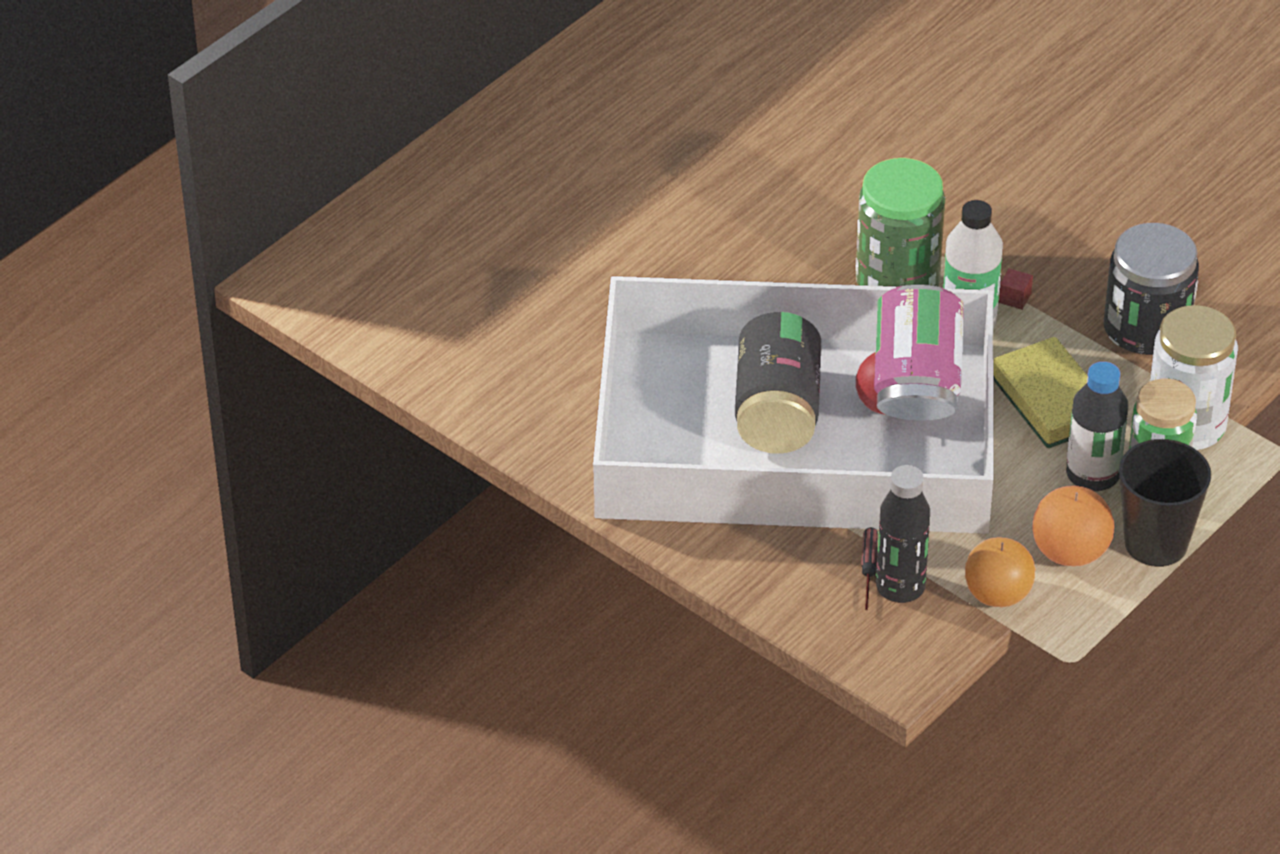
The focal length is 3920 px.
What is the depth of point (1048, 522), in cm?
370.7
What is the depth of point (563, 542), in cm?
459.7
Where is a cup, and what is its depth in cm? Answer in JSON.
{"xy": [1161, 499], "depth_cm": 376.6}
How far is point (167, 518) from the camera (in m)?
4.629
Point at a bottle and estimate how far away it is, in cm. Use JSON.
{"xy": [903, 537], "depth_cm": 365.0}
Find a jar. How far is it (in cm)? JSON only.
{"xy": [918, 352], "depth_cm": 376.3}
